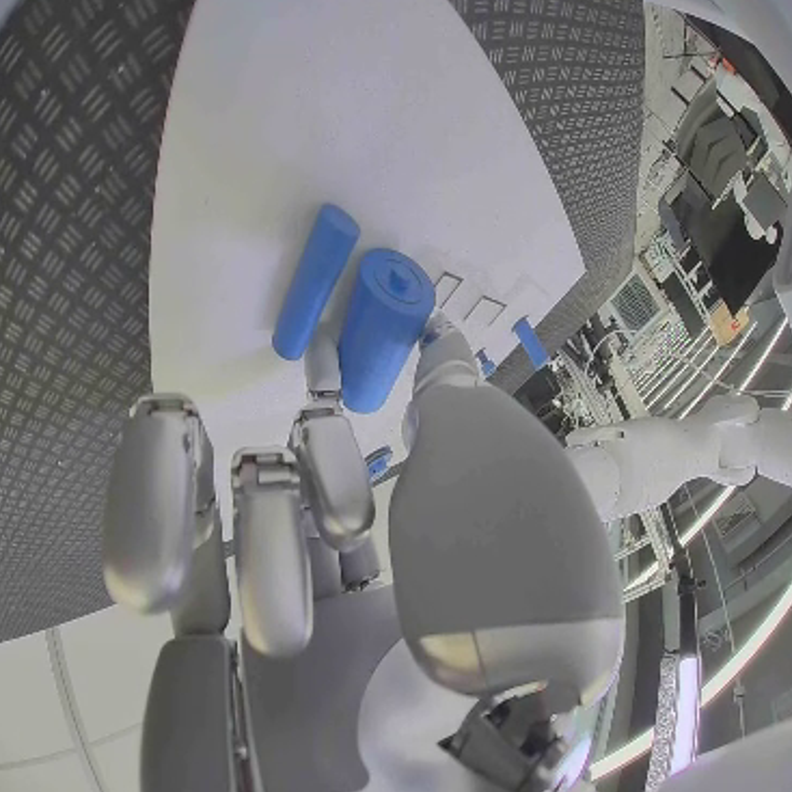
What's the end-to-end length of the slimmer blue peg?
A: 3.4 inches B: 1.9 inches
B

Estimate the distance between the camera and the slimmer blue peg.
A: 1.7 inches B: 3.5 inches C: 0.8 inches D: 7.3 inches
B

